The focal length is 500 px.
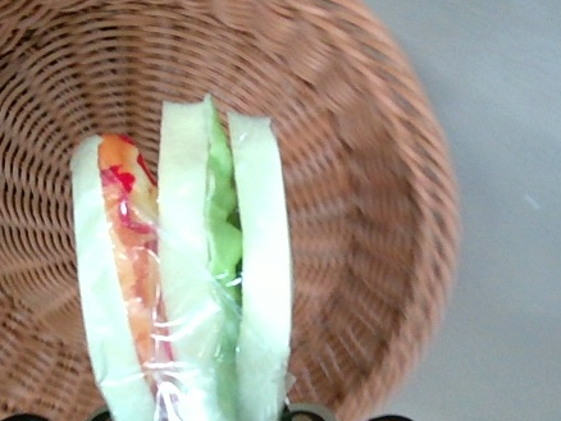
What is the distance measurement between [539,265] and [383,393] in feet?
0.390

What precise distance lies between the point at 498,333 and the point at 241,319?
25.2cm

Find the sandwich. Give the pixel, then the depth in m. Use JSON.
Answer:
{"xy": [186, 292], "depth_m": 0.101}

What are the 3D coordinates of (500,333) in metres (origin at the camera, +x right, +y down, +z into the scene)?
(0.133, 0.075, 0.305)

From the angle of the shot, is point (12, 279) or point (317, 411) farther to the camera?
point (12, 279)

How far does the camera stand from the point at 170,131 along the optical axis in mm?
112

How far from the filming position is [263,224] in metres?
0.106

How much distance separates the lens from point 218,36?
0.756 feet

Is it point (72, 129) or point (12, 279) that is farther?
point (12, 279)

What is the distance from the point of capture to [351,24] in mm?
186

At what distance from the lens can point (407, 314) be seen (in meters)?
0.233

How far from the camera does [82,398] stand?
0.296 metres

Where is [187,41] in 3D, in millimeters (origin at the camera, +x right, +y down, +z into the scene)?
(-43, -79, 231)

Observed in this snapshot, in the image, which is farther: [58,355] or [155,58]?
[58,355]

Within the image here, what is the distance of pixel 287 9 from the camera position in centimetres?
19.3

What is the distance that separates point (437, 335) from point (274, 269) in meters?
0.234

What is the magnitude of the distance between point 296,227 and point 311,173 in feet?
0.103

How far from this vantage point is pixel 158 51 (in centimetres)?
23.2
